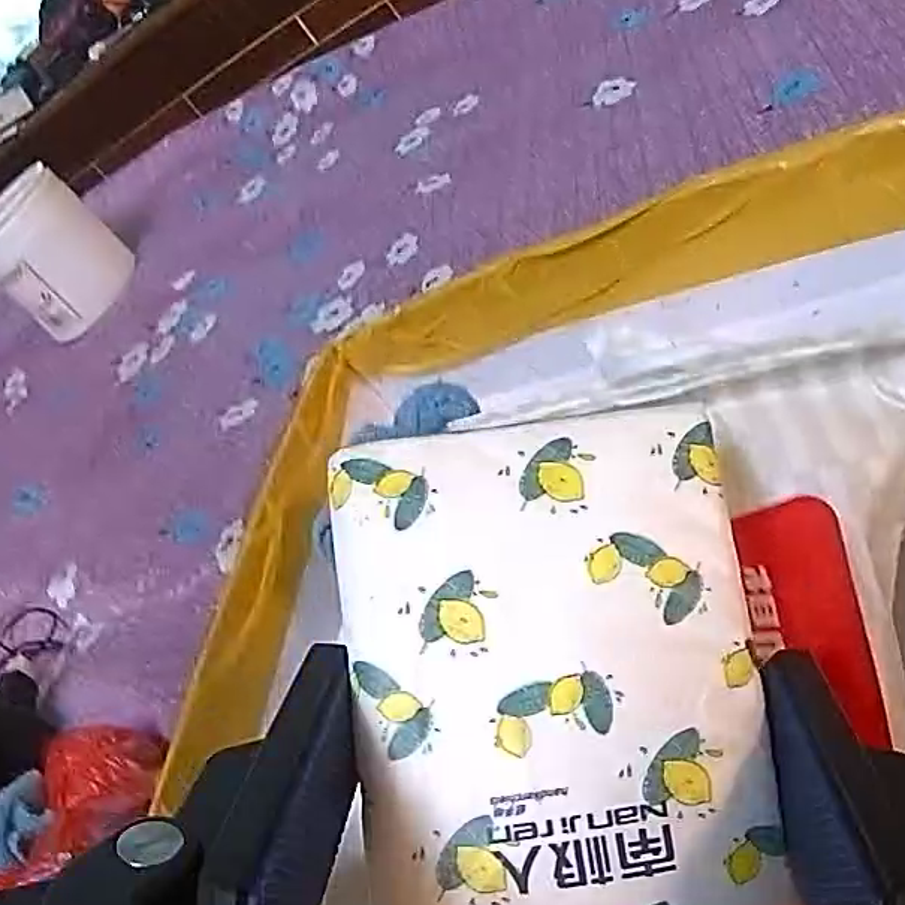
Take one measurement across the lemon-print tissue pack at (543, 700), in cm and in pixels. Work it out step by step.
Real span: about 4.9 cm
Edges: (358, 724), (755, 674)
Span in the image = sqrt((755 - 358)^2 + (724 - 674)^2) = 400 px
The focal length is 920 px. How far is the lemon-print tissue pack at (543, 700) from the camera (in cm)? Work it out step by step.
Distance = focal length * real span / span in the image = 920 * 4.9 / 400 = 11.3 cm
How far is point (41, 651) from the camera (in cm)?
34.7
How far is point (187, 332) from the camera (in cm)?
48.9
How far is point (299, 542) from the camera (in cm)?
26.5
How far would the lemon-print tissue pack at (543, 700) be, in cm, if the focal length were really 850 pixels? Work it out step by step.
Distance = focal length * real span / span in the image = 850 * 4.9 / 400 = 10.4 cm
